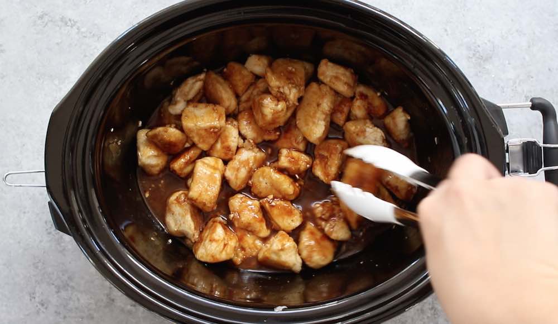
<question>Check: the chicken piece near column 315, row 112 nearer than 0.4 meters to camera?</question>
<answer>no</answer>
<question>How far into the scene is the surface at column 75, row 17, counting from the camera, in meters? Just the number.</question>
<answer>0.773</answer>
